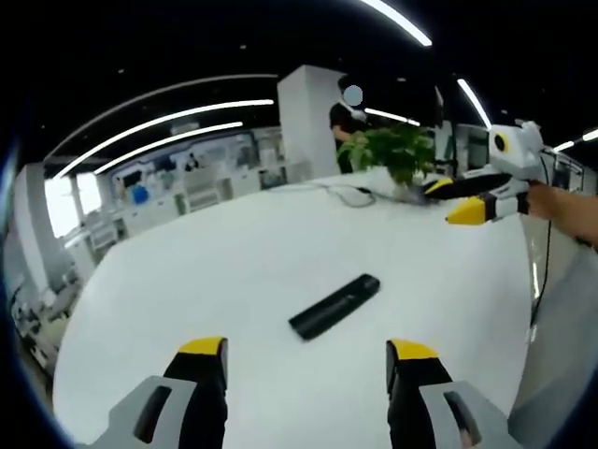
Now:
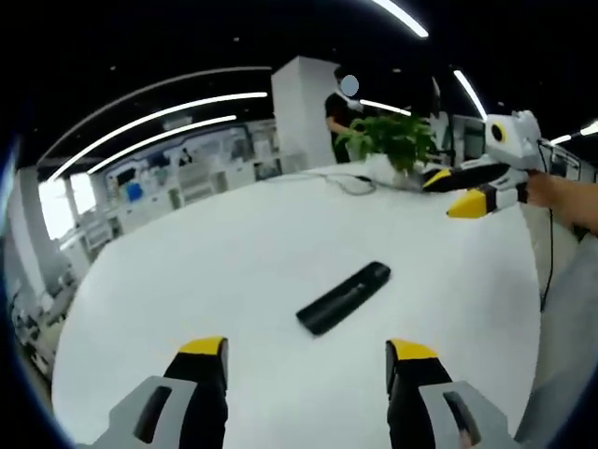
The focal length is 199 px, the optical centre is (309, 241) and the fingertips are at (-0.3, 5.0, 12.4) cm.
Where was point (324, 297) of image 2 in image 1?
[316, 305]
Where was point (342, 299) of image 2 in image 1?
[332, 308]
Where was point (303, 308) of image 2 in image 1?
[295, 315]
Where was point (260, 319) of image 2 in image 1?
[257, 324]
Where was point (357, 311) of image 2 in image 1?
[346, 319]
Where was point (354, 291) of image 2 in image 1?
[344, 301]
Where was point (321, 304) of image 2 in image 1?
[313, 312]
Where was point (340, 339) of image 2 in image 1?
[332, 344]
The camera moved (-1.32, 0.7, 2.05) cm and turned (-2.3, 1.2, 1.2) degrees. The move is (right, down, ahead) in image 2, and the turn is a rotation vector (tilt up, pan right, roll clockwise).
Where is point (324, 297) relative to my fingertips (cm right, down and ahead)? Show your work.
Match in image 1: (316, 305)
Lens distortion: small
Corrected for the turn = (316, 305) rotated by (2.3, -1.2, -1.2) degrees = (313, 296)
Parallax in x = 313 - 324 = -11 px
Pixels from centre = 313 - 309 = 4 px
Depth = (focal length · move right - pixels from centre · move ahead) / parallax = (199 · (-1.32) - 4 · 2.05) / (-11) = (-262.68 - 8.2) / (-11) = -270.88 / (-11) = 24.6 cm
Right of the camera ≈ 1.9 cm
Down from the camera ≈ 7.1 cm
Offset = (right, down, depth) - fingertips = (1.9, 7.1, 24.6) - (-0.3, 5.0, 12.4) = (2.2, 2.1, 12.2) cm
Would the fingertips close on that exact spot? no
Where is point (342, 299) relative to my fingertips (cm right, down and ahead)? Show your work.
Match in image 1: (332, 308)
Lens distortion: small
Corrected for the turn = (332, 308) rotated by (2.3, -1.2, -1.2) degrees = (329, 299)
Parallax in x = 329 - 342 = -13 px
Pixels from centre = 329 - 309 = 20 px
Depth = (focal length · move right - pixels from centre · move ahead) / parallax = (199 · (-1.32) - 20 · 2.05) / (-13) = (-262.68 - 41) / (-13) = -303.68 / (-13) = 23.4 cm
Right of the camera ≈ 4.0 cm
Down from the camera ≈ 7.1 cm
Offset = (right, down, depth) - fingertips = (4.0, 7.1, 23.4) - (-0.3, 5.0, 12.4) = (4.3, 2.1, 11.0) cm
Would the fingertips close on that exact spot? no
